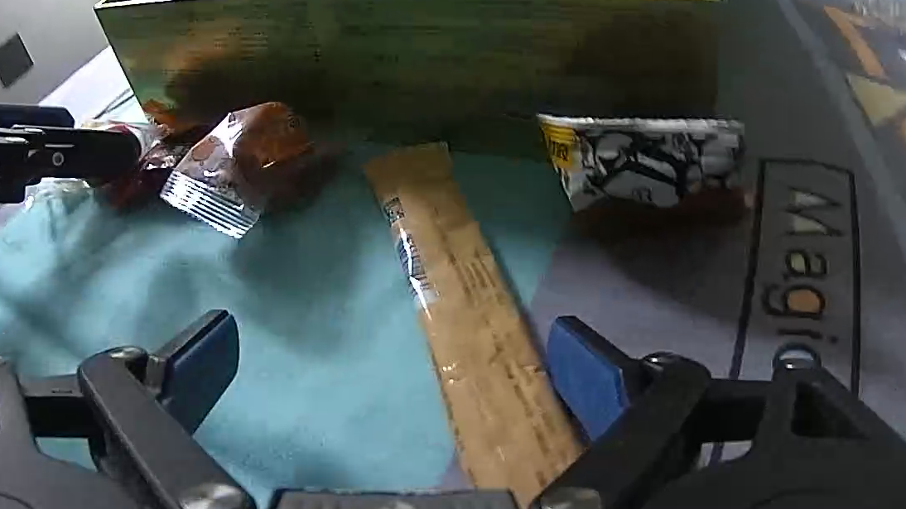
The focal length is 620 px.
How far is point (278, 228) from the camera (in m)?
0.222
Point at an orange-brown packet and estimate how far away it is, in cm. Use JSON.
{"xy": [255, 154], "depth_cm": 20.9}
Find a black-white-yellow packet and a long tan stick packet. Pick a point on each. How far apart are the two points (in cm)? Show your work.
Black-white-yellow packet: at (644, 150), depth ~ 15.3 cm
Long tan stick packet: at (470, 313), depth ~ 16.7 cm
Offset across the image ~ 6.3 cm
Depth offset = 16.7 - 15.3 = 1.4 cm
Straight-line distance = sqrt(offset across the image**2 + depth offset**2) = sqrt(6.3**2 + 1.4**2) = 6.5 cm
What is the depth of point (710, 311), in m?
0.155
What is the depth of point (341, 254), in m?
0.206
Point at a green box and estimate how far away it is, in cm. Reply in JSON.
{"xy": [429, 46], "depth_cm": 20.6}
